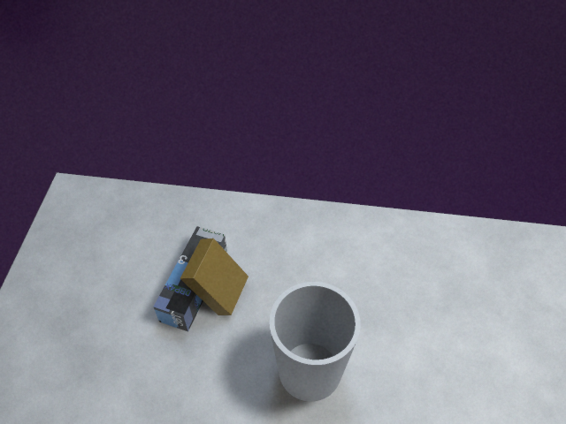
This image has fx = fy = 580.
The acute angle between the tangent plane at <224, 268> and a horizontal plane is 58 deg.
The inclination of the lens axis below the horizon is 53 deg.
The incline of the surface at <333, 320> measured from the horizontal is 86 deg.
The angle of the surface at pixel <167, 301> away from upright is 90 deg.
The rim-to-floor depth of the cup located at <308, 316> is 12 cm.
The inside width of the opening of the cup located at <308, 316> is 8 cm.
